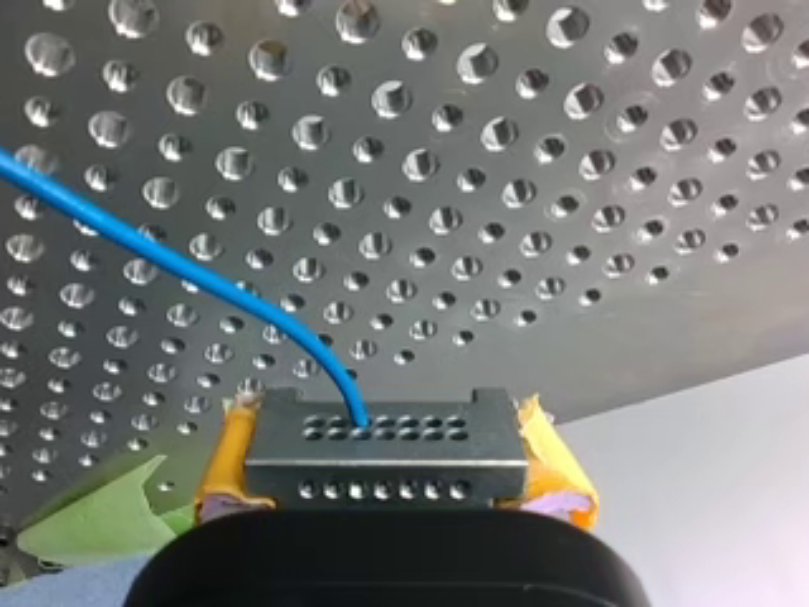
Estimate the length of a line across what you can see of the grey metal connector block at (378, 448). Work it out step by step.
True size ≈ 4.0 cm
Edge pixels: (251, 448), (522, 448)
Size in the image = 522 - 251 = 271 px
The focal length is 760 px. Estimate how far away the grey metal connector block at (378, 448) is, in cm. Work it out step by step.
Distance from the camera = focal length * true size / size in the image = 760 * 4.0 / 271 = 11.2 cm
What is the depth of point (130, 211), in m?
0.190
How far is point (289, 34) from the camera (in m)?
0.158
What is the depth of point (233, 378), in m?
0.245
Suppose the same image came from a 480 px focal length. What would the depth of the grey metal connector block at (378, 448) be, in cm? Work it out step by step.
Distance from the camera = focal length * true size / size in the image = 480 * 4.0 / 271 = 7.1 cm
